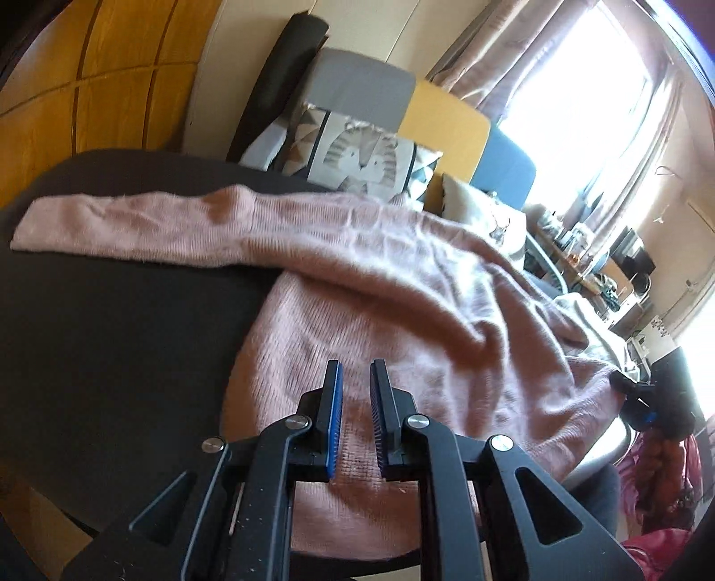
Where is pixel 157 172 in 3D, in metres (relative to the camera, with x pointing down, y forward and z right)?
(-0.220, 0.356, -0.347)

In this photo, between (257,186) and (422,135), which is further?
(422,135)

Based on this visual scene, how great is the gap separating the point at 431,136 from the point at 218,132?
967 millimetres

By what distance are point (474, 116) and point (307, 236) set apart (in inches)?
40.77

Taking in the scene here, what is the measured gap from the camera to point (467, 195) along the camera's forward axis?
947 millimetres

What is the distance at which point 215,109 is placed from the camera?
928 mm

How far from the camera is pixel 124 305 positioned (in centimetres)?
20.0

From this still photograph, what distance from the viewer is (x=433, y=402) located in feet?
0.796

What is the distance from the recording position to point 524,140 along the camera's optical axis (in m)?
1.101

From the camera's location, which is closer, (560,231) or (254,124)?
(254,124)

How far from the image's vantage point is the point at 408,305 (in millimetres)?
305

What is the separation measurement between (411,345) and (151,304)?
0.891 ft

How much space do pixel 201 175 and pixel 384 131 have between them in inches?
26.45

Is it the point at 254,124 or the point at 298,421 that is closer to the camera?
the point at 298,421

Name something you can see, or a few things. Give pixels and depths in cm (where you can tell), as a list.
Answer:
- sweater (402, 304): 30.7 cm
- blown-out window (595, 90)
- black seat (112, 322)

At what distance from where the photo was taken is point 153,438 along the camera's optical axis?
0.144 m

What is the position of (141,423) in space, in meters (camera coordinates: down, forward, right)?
(0.097, 0.147, -0.163)

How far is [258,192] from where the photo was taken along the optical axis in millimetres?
416
